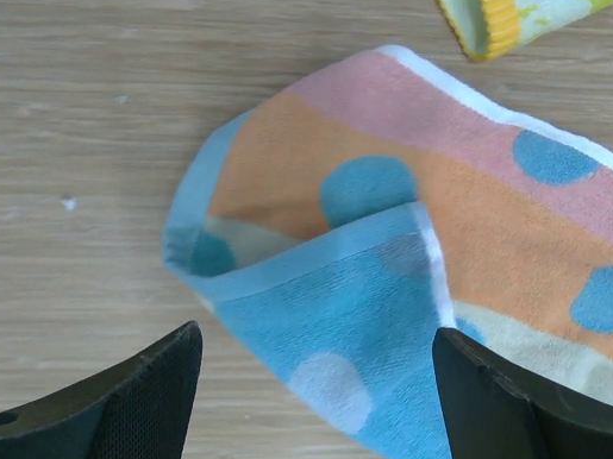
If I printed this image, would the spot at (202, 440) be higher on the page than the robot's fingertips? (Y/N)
N.

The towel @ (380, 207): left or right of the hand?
Right, that's it.

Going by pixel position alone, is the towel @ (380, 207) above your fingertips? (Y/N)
Y.

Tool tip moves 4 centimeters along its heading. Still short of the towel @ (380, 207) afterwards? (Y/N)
Y

